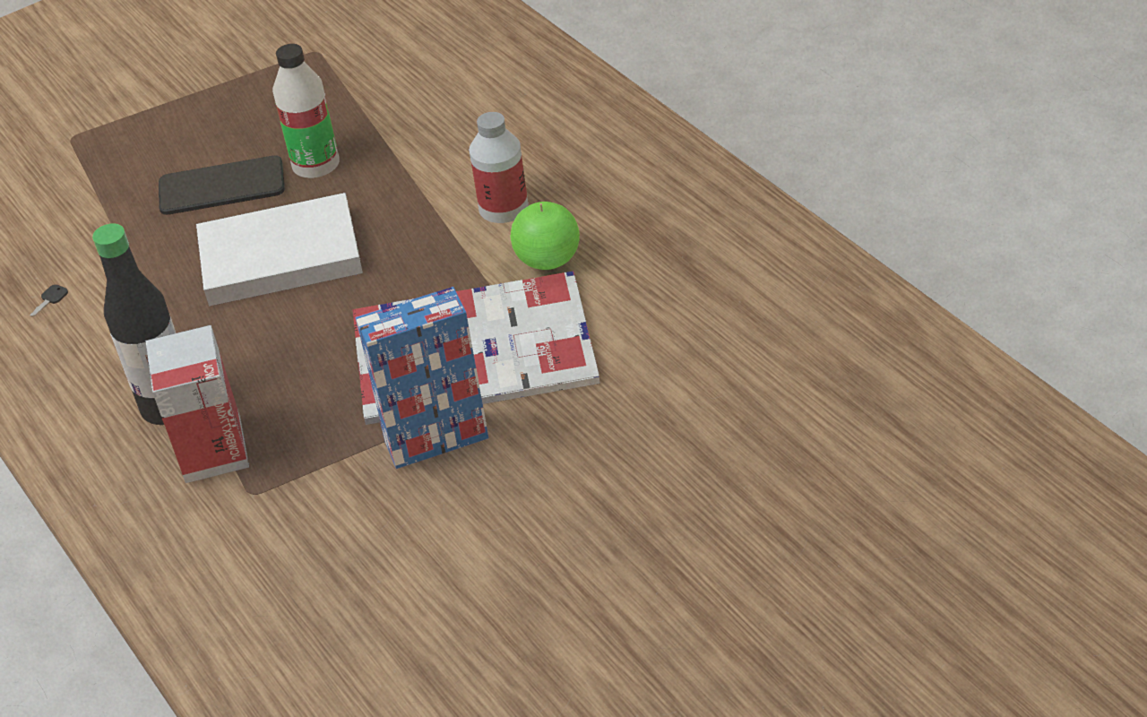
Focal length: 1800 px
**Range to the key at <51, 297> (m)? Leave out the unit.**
1.99

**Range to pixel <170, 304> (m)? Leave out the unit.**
1.97

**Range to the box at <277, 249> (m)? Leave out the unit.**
1.98

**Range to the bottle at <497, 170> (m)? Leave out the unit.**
1.97

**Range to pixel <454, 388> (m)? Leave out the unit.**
1.72

